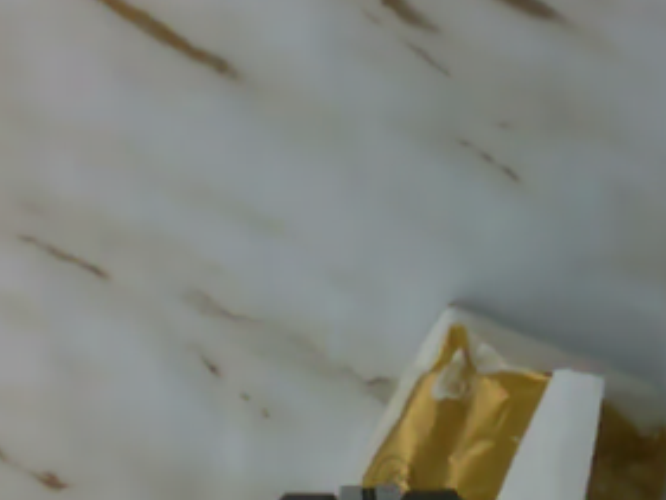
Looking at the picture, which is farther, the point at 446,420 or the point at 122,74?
the point at 122,74

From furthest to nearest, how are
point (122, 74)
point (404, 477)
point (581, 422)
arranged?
1. point (122, 74)
2. point (404, 477)
3. point (581, 422)

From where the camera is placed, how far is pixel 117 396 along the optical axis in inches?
16.67

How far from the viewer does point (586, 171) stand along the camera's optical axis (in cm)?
40.3

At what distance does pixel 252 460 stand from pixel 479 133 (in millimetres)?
155

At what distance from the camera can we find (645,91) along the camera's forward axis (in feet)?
1.308

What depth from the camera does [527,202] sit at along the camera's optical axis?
406mm

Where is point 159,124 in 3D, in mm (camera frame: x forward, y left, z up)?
(412, 66, 48)

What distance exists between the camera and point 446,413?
1.265ft

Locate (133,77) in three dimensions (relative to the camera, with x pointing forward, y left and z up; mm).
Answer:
(411, 76, 66)

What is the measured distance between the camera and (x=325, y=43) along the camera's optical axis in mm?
405

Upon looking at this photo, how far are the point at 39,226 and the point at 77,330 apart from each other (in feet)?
0.140

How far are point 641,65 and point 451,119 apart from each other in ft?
0.244

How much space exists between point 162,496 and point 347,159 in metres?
0.150

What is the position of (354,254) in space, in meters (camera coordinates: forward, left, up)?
(0.412, -0.008, -0.002)

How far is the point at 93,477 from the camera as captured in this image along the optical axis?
42.7 centimetres

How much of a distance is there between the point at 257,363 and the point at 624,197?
0.155 m

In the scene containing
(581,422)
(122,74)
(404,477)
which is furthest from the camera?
(122,74)

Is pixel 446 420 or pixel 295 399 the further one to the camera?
pixel 295 399

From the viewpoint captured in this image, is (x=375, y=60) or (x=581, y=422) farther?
(x=375, y=60)

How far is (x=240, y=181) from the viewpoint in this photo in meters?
0.412

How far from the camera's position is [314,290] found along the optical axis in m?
0.415
